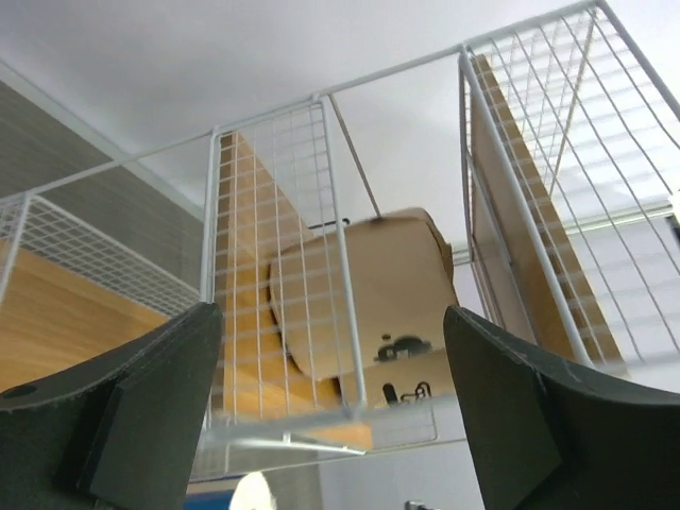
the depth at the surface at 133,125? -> I'd say 52.5 centimeters.
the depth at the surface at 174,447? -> I'd say 10.5 centimeters.
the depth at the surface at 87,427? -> I'd say 6.9 centimeters.
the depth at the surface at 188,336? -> I'd say 11.5 centimeters.
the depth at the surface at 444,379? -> I'd say 33.3 centimeters.
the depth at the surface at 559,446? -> I'd say 7.2 centimeters.
